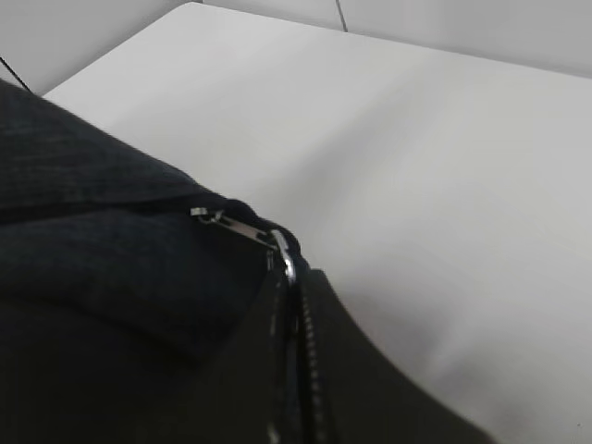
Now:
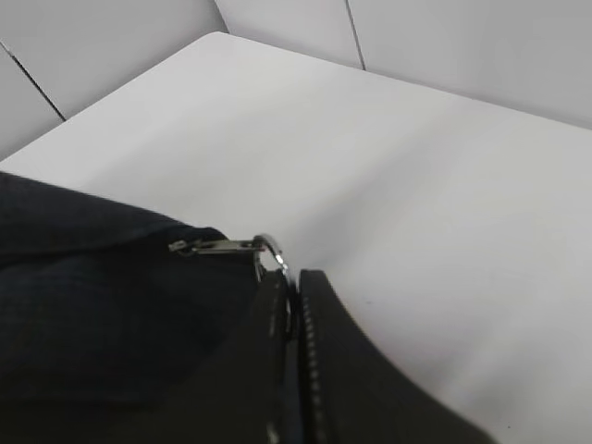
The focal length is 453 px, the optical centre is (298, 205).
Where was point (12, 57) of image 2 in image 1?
out of view
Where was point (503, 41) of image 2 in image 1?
out of view
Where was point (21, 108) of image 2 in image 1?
out of view
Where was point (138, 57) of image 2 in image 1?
[112, 29]
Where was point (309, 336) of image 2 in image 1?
on the gripper
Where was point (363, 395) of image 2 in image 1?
on the gripper
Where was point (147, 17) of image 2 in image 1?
out of view
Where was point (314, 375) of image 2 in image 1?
on the gripper
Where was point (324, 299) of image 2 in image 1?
on the gripper
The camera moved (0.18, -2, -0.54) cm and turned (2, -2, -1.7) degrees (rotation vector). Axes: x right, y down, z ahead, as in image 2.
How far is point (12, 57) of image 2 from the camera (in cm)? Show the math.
In image 1: out of view, so can't triangulate
Depth by eye ≈ 69.9 cm
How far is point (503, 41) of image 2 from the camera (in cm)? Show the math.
In image 1: out of view, so can't triangulate
Depth by eye ≈ 34.6 cm
